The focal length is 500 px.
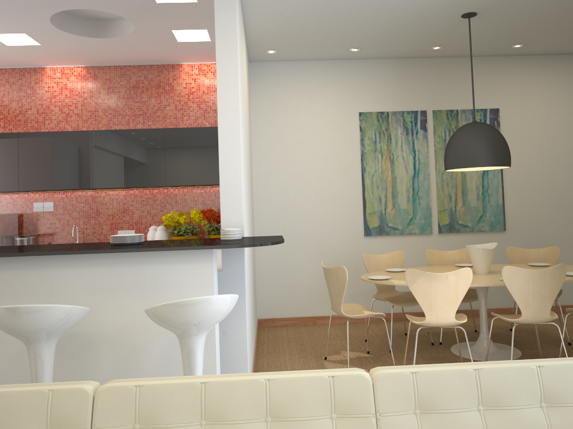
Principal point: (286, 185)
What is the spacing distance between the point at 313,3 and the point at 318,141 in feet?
6.45

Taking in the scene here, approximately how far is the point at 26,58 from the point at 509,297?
6.30 meters

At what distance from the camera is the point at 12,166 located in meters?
5.50

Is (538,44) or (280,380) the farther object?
(538,44)

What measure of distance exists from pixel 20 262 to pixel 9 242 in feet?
10.6

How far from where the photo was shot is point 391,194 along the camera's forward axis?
598 centimetres

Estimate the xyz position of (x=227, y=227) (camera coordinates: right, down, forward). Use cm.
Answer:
(-41, 29, 344)

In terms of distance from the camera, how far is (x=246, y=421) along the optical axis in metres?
1.37

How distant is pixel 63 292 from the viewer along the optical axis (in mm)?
2767

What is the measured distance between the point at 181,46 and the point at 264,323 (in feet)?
10.8

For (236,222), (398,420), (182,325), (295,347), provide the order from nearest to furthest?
(398,420)
(182,325)
(236,222)
(295,347)

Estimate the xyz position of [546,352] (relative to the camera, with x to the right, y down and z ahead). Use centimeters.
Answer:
(238, 153, 452)

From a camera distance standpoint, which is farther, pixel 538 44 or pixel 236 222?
pixel 538 44

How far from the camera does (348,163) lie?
5999 mm

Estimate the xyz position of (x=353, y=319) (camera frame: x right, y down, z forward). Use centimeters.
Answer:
(80, 160, 590)

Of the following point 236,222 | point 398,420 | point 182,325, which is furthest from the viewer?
point 236,222

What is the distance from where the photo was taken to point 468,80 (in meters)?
6.10

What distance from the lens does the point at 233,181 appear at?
346cm

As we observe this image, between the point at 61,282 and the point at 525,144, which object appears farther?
the point at 525,144

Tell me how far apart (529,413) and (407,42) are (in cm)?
473

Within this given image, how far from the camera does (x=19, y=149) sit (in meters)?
5.51

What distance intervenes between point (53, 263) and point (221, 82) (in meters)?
1.60

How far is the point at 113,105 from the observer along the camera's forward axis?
19.4 feet
